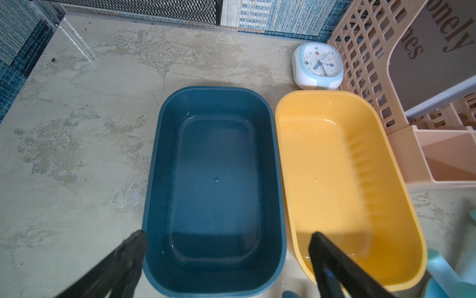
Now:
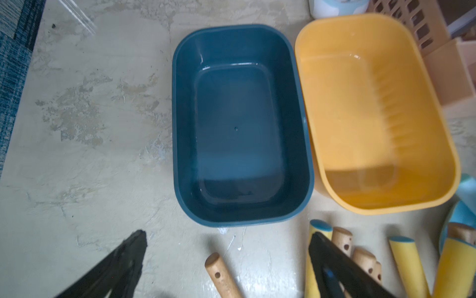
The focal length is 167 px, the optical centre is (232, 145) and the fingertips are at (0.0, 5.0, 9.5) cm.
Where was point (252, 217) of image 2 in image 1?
[220, 288]
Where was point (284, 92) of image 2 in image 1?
[264, 150]
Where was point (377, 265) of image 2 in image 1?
out of view
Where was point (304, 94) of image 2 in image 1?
[281, 153]
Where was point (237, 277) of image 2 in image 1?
out of view
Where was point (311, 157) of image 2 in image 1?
[284, 219]
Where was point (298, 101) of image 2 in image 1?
[274, 160]
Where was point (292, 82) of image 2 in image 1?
[271, 142]
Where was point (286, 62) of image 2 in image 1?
[267, 123]
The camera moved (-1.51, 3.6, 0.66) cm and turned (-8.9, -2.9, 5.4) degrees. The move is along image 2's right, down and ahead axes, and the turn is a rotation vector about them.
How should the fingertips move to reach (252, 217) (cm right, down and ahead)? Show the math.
Same point in image 1: (220, 288)
Lens distortion: small, but non-square pixels can throw off triangulation
Depth ≈ 19.3 cm
Right of the camera ≈ 2.3 cm
Down from the camera ≈ 7.9 cm
Offset = (right, down, depth) − fingertips = (2.3, 7.9, 19.3) − (0.0, 5.0, 9.5) = (2.3, 2.9, 9.8) cm
Between the fingers? no
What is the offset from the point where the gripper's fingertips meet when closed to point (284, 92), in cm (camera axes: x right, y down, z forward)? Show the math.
Same point in image 1: (264, 150)
Lens distortion: small, but non-square pixels can throw off triangulation
Depth ≈ 24.4 cm
Right of the camera ≈ 7.8 cm
Down from the camera ≈ -7.2 cm
Offset = (right, down, depth) − fingertips = (7.8, -7.2, 24.4) − (0.0, 5.0, 9.5) = (7.8, -12.2, 14.9) cm
Between the fingers? no
